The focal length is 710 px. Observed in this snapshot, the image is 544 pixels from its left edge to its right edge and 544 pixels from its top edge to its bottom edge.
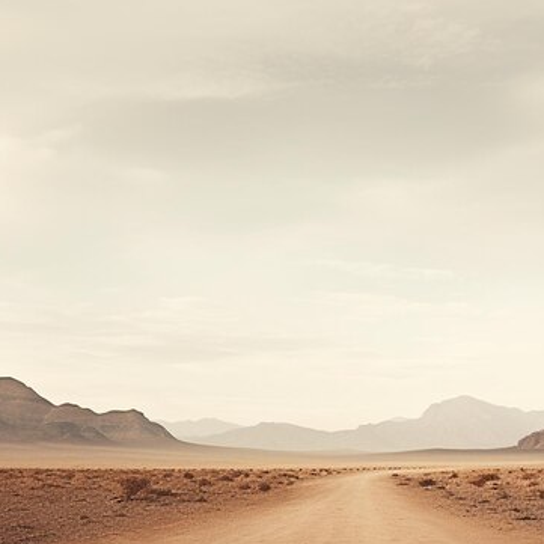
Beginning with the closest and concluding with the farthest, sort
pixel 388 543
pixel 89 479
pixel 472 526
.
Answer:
pixel 388 543 < pixel 472 526 < pixel 89 479

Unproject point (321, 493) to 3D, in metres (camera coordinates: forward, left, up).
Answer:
(35.31, -2.53, -11.29)

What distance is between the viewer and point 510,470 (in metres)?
61.3

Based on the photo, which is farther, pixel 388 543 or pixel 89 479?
pixel 89 479

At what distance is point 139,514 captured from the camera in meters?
22.3

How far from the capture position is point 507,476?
47.7 meters

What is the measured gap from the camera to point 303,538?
50.8ft

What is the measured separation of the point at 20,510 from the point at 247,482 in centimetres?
2457

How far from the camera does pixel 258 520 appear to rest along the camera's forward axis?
2081 cm

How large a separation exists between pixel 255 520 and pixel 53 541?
6.73 meters

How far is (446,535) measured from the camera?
1542 cm

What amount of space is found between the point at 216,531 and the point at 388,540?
5225mm

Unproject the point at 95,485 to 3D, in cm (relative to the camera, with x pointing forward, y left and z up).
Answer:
(3672, 912, -1120)

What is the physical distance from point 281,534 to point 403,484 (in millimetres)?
29284

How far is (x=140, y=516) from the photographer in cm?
2188

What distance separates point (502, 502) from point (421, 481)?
76.1 feet

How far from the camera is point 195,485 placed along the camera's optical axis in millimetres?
38498

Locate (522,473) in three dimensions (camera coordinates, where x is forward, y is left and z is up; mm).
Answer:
(49248, -17842, -14509)

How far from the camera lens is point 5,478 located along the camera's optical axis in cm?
4569

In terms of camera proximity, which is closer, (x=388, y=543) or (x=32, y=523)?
(x=388, y=543)

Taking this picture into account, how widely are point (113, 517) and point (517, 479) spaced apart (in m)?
28.9

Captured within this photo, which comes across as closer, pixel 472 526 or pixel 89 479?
pixel 472 526

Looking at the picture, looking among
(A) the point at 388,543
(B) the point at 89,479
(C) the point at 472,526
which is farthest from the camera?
(B) the point at 89,479
